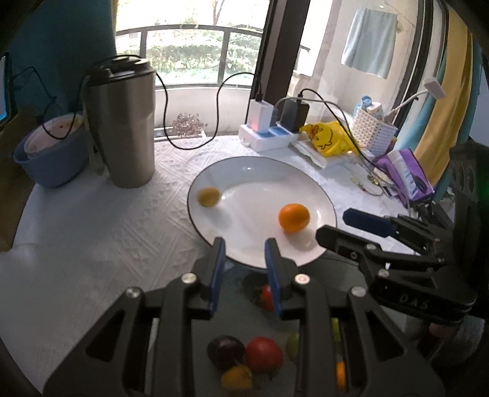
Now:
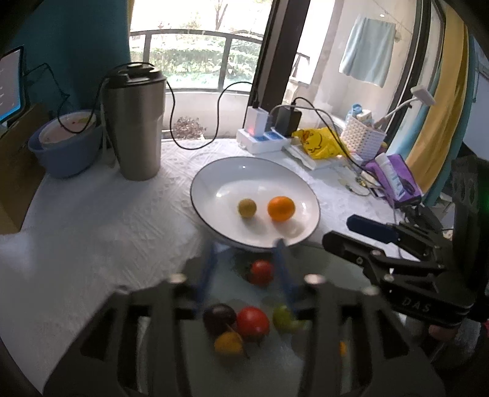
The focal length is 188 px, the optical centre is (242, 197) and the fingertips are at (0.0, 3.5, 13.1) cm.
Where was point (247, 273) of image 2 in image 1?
[256, 299]
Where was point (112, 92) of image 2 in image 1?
[94, 90]
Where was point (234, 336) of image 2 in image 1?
[242, 372]
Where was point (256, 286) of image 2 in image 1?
[266, 311]
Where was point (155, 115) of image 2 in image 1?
[144, 113]
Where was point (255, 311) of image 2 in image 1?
[266, 341]
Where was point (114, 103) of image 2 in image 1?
[97, 102]
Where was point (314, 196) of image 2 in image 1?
[328, 200]
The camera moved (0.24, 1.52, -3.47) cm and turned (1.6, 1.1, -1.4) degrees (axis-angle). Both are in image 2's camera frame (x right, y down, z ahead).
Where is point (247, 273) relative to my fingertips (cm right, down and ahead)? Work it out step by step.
Same point in image 1: (256, 299)
Lens distortion: too large to triangulate
Depth ≈ 17.4 cm
Right of the camera ≈ 0.4 cm
Down from the camera ≈ 7.6 cm
From the fingertips = (right, down, depth) − fingertips = (0.4, 7.6, 17.4) − (0.0, 3.5, 13.1) = (0.4, 4.1, 4.3) cm
Between the fingers? no
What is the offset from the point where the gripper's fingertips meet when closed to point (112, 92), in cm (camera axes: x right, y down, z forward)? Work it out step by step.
Same point in image 1: (94, 90)
Lens distortion: too large to triangulate
Depth ≈ 15.9 cm
Right of the camera ≈ -15.7 cm
Down from the camera ≈ -12.7 cm
From the fingertips = (right, down, depth) − fingertips = (-15.7, -12.7, 15.9) − (0.0, 3.5, 13.1) = (-15.7, -16.2, 2.8) cm
Between the fingers? no
